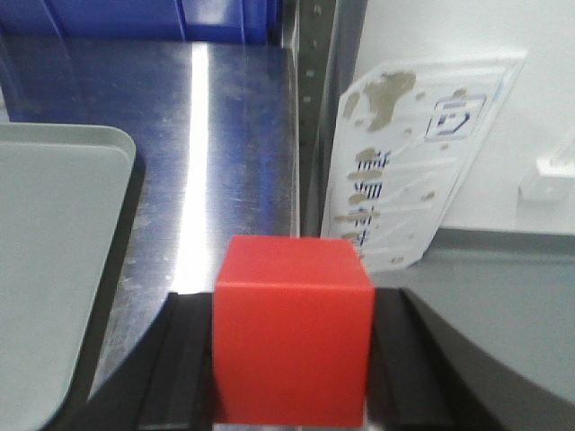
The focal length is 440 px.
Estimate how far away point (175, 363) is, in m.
0.084
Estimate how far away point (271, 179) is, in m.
0.357
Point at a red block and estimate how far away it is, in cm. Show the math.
Position in the image: (294, 298)
Endpoints: (213, 328), (369, 334)
Size in pixels = sqrt((369 - 213)^2 + (334 - 328)^2) = 156 px
Physical size: about 3.2 cm
Depth = focal length * physical size / size in pixels = 440 * 3.2 / 156 = 9.0 cm
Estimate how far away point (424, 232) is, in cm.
110.5
